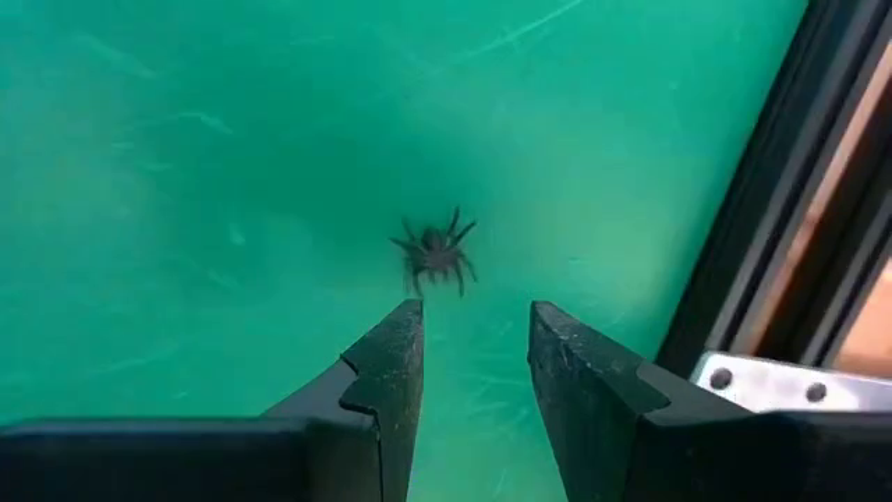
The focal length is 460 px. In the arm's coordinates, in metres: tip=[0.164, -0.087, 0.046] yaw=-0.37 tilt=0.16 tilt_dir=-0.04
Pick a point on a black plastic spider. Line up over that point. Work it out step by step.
Black plastic spider: pixel (435, 257)
Spot straight below the gripper: (448, 252)
Gap right in the image: about -0.005 m
Gap up in the image: about -0.002 m
Image right, in the arm's axes = (cos(yaw), sin(yaw)) = (cos(-0.37), sin(-0.37)) = (0.932, -0.362)
Image up, in the arm's axes = (-sin(yaw), cos(yaw)) = (0.362, 0.932)
Move = gap right * image right + gap up * image up = -0.005 * (0.932, -0.362) + (-0.002) * (0.362, 0.932) = (-0.005, 0.000) m
Goal = tip + move = (0.164, -0.087) + (-0.005, 0.000) = (0.159, -0.087) m
Length of the move = sqrt((-0.005)^2 + 0.000^2) = 0.005 m
Lined up before the move (within 0.02 m)? 0.005 < 0.02, so yes
